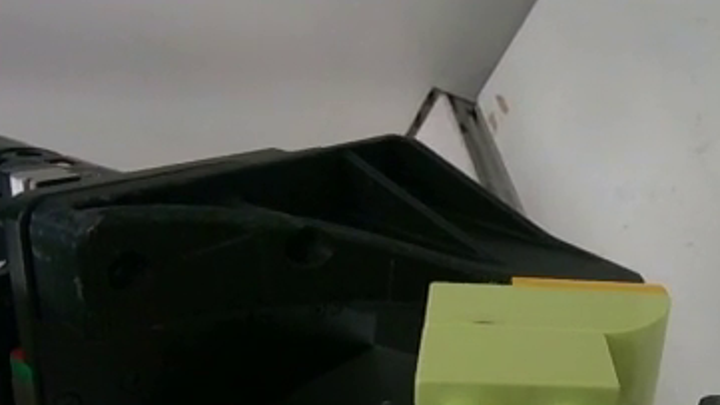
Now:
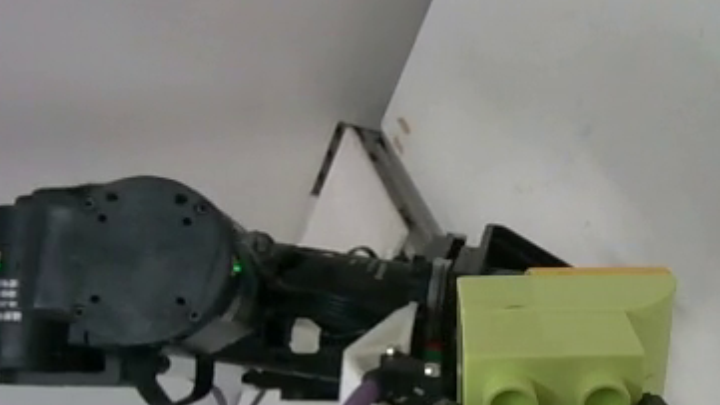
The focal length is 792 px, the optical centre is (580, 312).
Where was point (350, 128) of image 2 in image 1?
[443, 96]
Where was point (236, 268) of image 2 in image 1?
moved
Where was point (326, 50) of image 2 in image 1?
[432, 13]
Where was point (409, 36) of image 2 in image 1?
[518, 9]
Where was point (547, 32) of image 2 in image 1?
[673, 36]
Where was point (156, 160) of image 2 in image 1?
[249, 102]
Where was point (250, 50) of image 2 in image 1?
[357, 4]
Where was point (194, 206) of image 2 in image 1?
moved
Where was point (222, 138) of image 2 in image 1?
[316, 88]
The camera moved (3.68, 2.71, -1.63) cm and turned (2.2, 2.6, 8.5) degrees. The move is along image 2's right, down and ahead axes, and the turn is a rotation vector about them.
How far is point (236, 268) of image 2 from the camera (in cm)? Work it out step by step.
In image 1: it moved, so can't triangulate
Depth by eye ≈ 26.5 cm
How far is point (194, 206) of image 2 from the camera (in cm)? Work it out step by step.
In image 1: it moved, so can't triangulate
Depth by eye ≈ 26.2 cm
